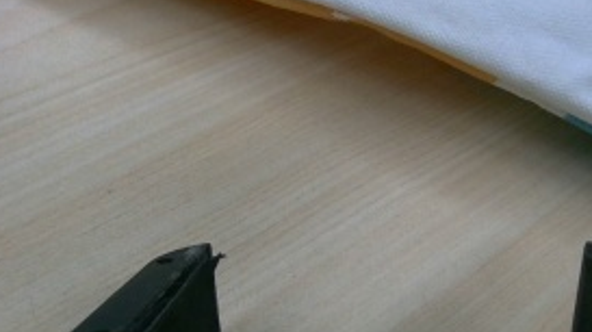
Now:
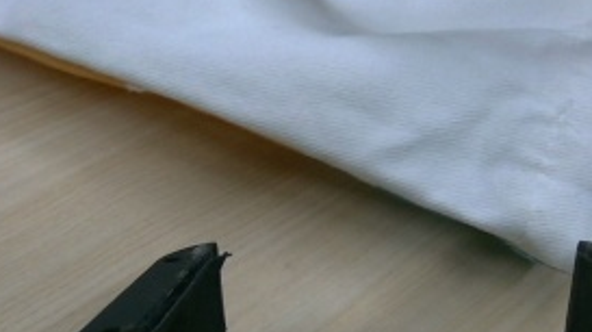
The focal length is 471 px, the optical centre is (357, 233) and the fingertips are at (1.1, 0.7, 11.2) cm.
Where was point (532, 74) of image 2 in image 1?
out of view
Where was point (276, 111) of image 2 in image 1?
[482, 38]
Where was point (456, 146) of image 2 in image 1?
out of view
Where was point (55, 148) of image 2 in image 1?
[238, 79]
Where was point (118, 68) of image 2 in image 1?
out of view
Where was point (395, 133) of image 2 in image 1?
out of view
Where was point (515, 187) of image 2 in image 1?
out of view
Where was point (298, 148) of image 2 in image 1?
[500, 75]
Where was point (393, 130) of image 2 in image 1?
out of view
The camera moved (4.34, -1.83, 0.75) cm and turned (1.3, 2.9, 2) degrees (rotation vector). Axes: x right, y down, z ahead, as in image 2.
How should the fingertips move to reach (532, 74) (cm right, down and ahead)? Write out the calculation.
Match in image 1: out of view, so can't triangulate
Depth ≈ 13.0 cm
Right of the camera = (x - centre x) * depth / focal length = (532 - 357) * 13.0 / 471 = 4.8 cm
Down from the camera = (y - centre y) * depth / focal length = (74 - 233) * 13.0 / 471 = -4.4 cm
From the fingertips = (right, down, depth) - fingertips = (4.8, -4.4, 13.0) - (1.1, 0.7, 11.2) = (3.7, -5.1, 1.8) cm
Between the fingers? no
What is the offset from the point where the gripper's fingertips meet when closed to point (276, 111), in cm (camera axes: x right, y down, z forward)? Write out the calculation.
Match in image 1: (482, 38)
Lens distortion: small
With the camera's turn undone = (482, 38) rotated by (-1.3, -2.9, -2) degrees = (449, 49)
Disparity in x = 449 - 276 = 173 px
Pixels from centre = 449 - 357 = 92 px
Depth = (focal length * move right - pixels from centre * move ahead) / disparity = (471 * 4.34 - 92 * 0.75) / 173 = (2044.14 - 69) / 173 = 1975.14 / 173 = 11.4 cm
Right of the camera = (x - centre x) * depth / focal length = (276 - 357) * 11.4 / 471 = -2.0 cm
Down from the camera = (y - centre y) * depth / focal length = (111 - 233) * 11.4 / 471 = -3.0 cm
From the fingertips = (right, down, depth) - fingertips = (-2.0, -3.0, 11.4) - (1.1, 0.7, 11.2) = (-3.1, -3.7, 0.2) cm
Between the fingers? no
